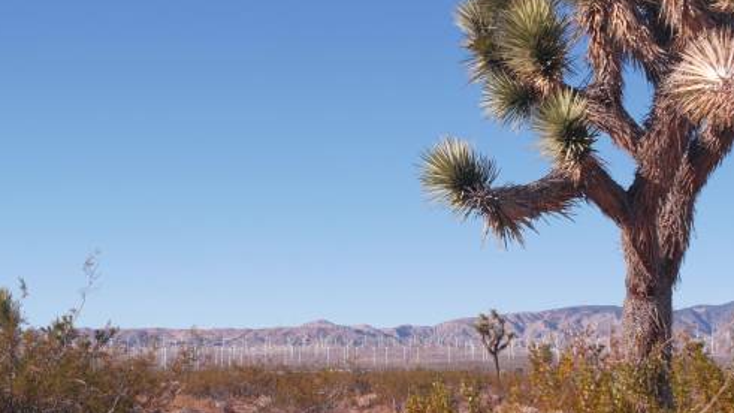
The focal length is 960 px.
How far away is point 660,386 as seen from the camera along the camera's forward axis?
1072cm

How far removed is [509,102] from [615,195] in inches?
90.6

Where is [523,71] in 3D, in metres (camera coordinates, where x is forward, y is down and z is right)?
(12.97, -1.83, 2.12)

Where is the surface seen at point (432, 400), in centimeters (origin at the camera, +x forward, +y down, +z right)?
(534, 107, 36)

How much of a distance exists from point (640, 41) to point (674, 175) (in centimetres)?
187

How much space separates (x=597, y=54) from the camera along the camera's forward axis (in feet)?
42.2

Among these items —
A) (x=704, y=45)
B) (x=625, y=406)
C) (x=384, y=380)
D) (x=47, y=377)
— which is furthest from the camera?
(x=384, y=380)

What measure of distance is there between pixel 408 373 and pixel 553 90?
17.4 m

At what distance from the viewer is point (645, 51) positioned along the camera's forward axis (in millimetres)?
12381

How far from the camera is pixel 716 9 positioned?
1216 centimetres

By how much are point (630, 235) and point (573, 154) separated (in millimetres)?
1231

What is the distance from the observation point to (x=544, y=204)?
40.9 ft

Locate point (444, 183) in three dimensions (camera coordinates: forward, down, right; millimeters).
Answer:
(12825, -309, 1037)

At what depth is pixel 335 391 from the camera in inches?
795

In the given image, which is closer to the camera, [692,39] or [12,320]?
[12,320]

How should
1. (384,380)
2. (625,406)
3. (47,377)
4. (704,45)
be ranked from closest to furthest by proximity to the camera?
(625,406) < (47,377) < (704,45) < (384,380)

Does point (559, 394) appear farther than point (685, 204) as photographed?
No

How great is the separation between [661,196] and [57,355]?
285 inches

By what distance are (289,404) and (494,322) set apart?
865cm

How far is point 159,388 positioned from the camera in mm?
10601

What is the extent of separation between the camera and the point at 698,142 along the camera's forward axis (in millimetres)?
11670

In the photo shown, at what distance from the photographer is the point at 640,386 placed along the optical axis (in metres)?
5.29

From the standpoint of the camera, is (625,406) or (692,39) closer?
(625,406)
